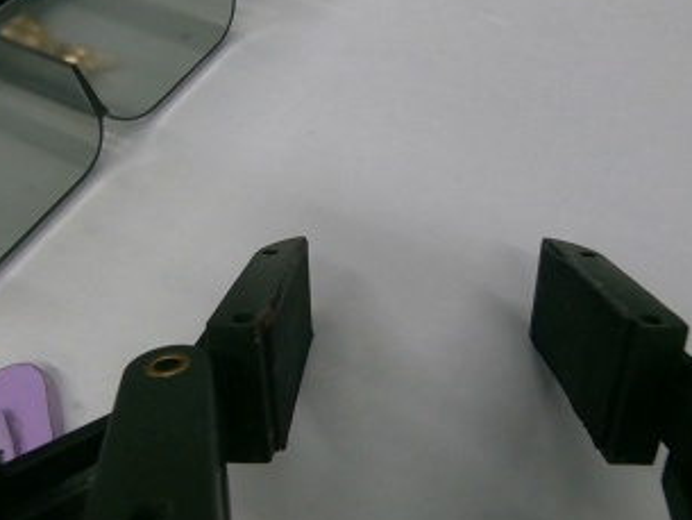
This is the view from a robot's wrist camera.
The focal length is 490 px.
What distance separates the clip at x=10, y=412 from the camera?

Roughly 98 mm.

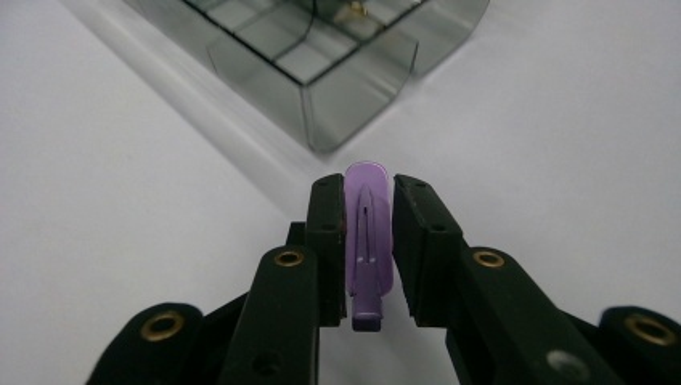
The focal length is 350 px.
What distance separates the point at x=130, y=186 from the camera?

Roughly 140 mm.

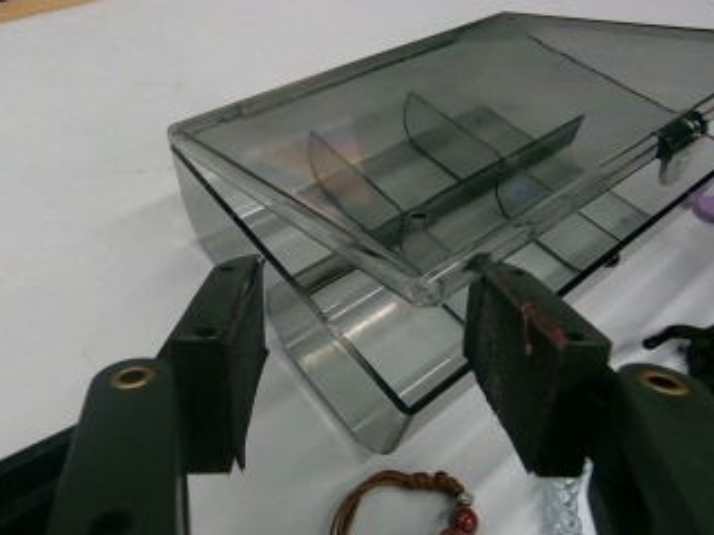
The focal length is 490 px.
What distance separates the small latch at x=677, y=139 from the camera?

Roughly 162 mm.

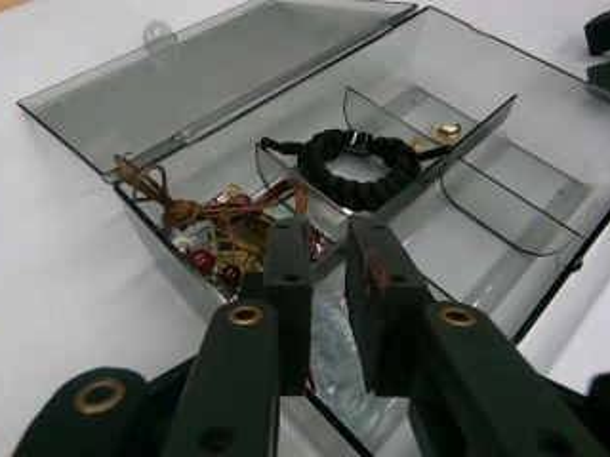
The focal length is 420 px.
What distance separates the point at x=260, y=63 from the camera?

Roughly 250 mm.

